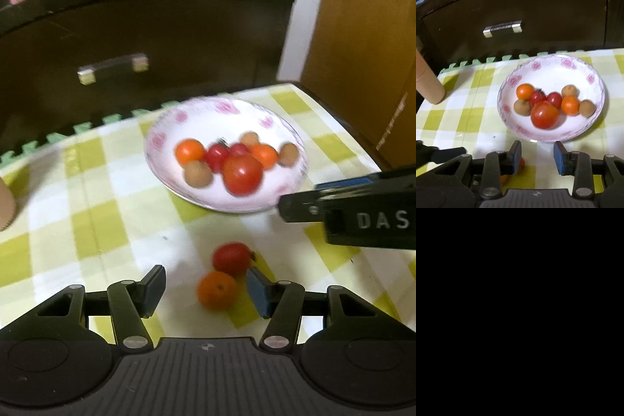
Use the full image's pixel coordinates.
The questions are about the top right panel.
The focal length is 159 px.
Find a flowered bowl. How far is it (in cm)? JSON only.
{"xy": [597, 96], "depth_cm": 24.3}
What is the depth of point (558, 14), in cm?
28.1
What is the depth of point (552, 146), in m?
0.241
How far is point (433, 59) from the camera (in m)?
0.414
